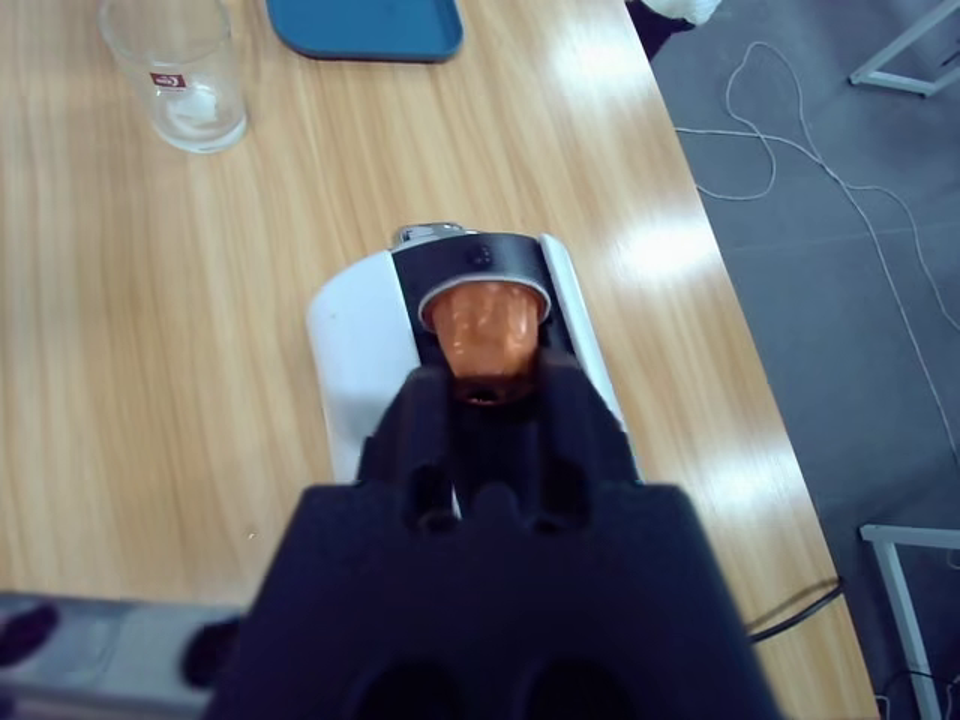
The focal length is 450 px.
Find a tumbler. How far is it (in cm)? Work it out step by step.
Pixel: (177, 68)
Edges: (131, 82), (235, 61)
Apparent size = sqrt((235 - 131)**2 + (82 - 61)**2) = 106 px
True size ~ 6.3 cm
Distance = focal length * true size / apparent size = 450 * 6.3 / 106 = 26.7 cm
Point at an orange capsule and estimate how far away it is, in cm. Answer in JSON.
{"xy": [480, 338], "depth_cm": 10.9}
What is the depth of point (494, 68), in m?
0.427
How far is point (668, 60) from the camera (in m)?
1.634
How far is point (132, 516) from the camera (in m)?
0.268
